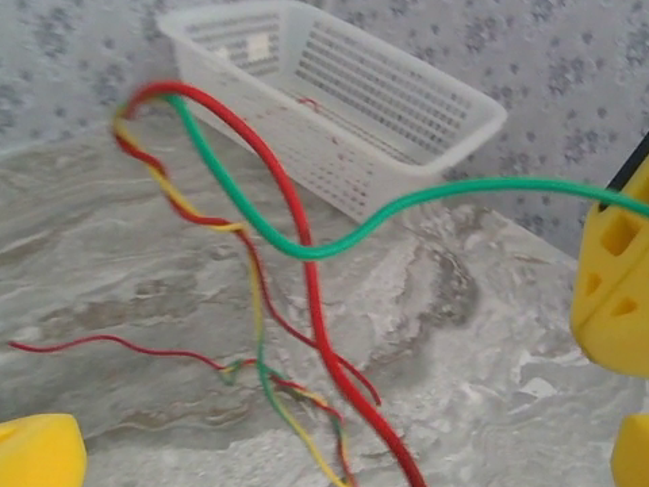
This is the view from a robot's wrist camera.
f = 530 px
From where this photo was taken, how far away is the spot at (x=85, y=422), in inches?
13.1 in
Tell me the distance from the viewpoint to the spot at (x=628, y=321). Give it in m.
0.119 m
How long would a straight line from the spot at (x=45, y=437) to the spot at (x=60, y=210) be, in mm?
428 mm
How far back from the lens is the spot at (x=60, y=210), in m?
0.466 m
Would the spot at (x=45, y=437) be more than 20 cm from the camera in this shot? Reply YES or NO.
NO
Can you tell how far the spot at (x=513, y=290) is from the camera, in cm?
54.2 cm
